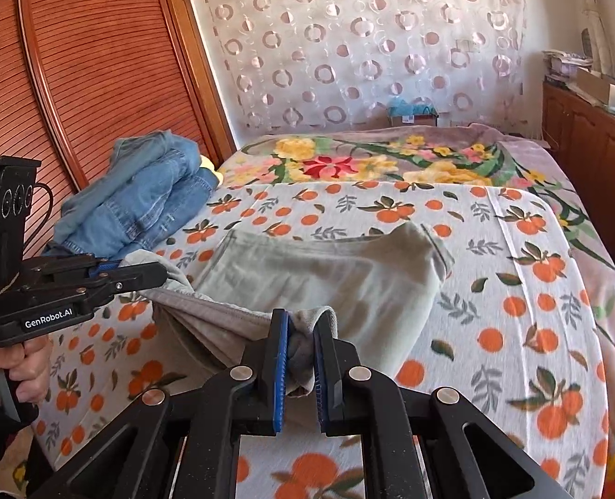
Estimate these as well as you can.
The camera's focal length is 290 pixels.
Q: i need the depth for the spot at (389,194)
(A) 162 mm
(B) 36 mm
(C) 342 mm
(D) 76 mm
A: C
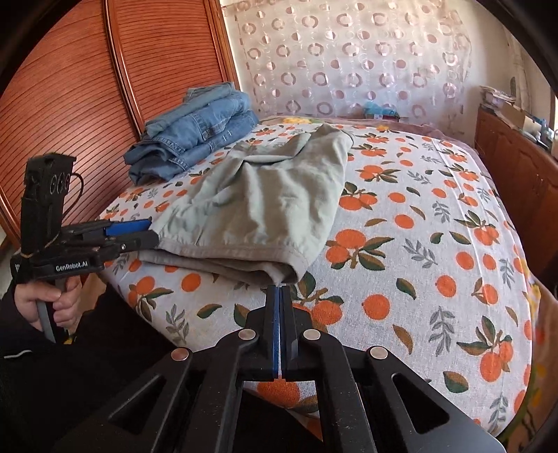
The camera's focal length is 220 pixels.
Q: i need the depth for the spot at (96,184)
(A) 873 mm
(B) 623 mm
(C) 1223 mm
(D) 445 mm
A: B
